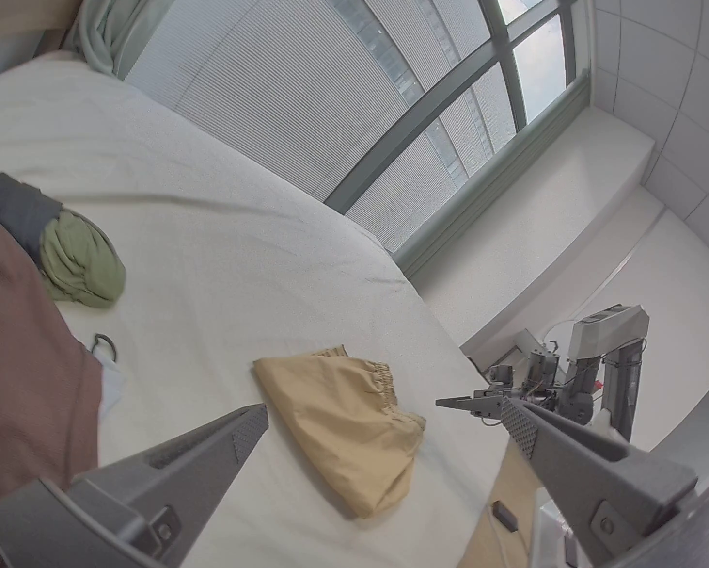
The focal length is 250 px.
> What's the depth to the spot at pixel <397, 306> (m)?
0.978
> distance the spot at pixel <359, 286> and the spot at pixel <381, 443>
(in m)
0.562
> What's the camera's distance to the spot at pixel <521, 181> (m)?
1.879
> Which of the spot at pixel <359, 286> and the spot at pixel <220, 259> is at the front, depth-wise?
spot at pixel <220, 259>
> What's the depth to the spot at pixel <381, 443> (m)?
0.337
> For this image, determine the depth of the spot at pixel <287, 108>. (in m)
1.055
